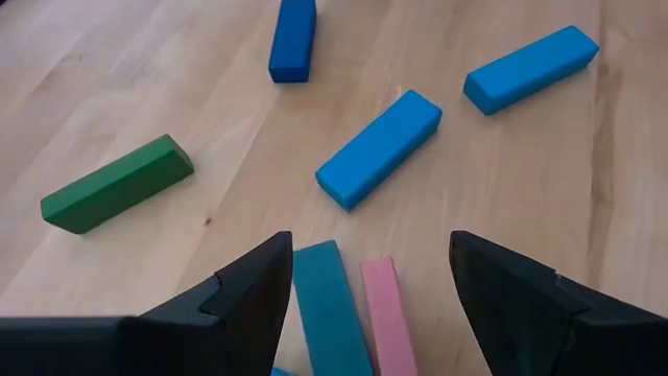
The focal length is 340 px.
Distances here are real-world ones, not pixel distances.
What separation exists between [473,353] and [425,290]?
33mm

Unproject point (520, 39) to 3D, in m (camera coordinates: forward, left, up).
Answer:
(0.223, -0.123, 0.101)

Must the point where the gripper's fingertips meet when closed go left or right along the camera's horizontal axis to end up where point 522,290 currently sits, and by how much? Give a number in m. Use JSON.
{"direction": "right", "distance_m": 0.028}

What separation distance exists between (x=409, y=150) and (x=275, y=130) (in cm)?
8.4

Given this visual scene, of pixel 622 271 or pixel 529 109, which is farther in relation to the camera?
pixel 529 109

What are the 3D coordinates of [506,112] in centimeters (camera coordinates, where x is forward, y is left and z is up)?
(19.9, -10.1, 4.7)

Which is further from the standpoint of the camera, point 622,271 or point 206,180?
point 206,180

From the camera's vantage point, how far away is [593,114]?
192 millimetres

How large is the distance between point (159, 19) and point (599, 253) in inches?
13.34

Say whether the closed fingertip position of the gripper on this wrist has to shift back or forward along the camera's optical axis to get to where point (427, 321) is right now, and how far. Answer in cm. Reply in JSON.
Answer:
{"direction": "forward", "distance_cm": 4.5}

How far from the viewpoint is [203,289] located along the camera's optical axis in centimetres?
6.7

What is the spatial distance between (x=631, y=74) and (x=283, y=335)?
249 mm

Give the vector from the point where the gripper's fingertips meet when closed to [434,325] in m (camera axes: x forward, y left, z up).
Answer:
(0.044, -0.035, -0.042)

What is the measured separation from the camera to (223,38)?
0.836ft

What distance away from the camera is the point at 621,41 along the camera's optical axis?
21.3 cm

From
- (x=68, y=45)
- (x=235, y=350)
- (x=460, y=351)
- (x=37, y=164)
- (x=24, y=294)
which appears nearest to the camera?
(x=235, y=350)

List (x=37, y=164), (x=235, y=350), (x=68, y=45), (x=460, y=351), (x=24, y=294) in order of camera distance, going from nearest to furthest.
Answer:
(x=235, y=350), (x=460, y=351), (x=24, y=294), (x=37, y=164), (x=68, y=45)

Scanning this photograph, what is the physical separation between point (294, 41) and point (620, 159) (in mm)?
203

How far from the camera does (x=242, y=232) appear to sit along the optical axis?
7.24 inches

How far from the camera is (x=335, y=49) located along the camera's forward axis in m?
0.237

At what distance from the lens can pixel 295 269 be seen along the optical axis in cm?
15.7

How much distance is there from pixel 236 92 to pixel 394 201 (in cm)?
13.1

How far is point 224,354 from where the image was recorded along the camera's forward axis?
60mm

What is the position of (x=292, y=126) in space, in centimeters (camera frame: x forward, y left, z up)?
(21.1, 2.7, 4.0)

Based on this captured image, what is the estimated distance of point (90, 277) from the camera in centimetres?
18.2

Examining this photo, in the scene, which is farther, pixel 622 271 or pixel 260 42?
pixel 260 42

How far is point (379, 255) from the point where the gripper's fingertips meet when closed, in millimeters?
63
